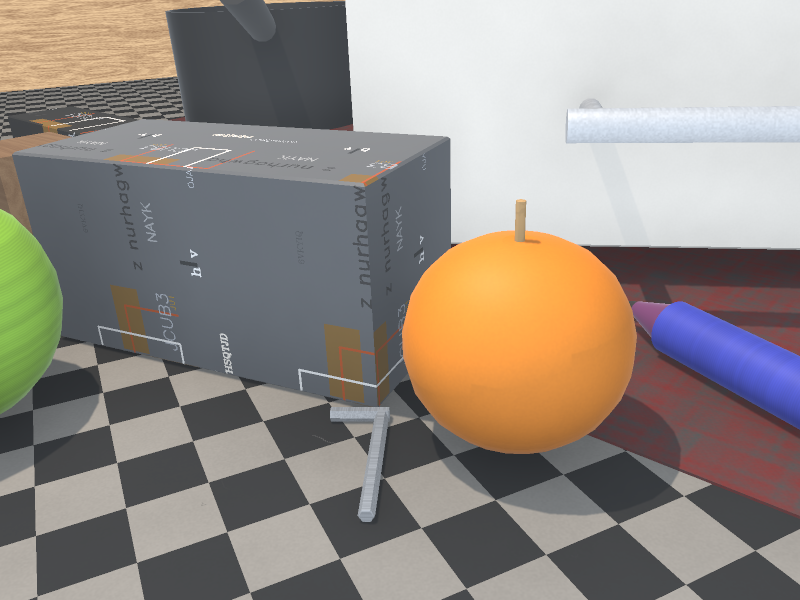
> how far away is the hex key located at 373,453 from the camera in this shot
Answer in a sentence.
From where the picture was taken, the hex key located at 373,453 is about 18.5 centimeters away.
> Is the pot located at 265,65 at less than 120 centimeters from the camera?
Yes.
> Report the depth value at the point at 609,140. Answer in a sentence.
The point at 609,140 has a depth from the camera of 22.9 centimeters.
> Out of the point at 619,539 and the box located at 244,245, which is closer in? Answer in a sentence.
Comparing the point at 619,539 and the box located at 244,245, the smaller distance from the camera belongs to the point at 619,539.
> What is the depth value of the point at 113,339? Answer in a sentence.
The photo places the point at 113,339 at a depth of 24.8 centimeters.
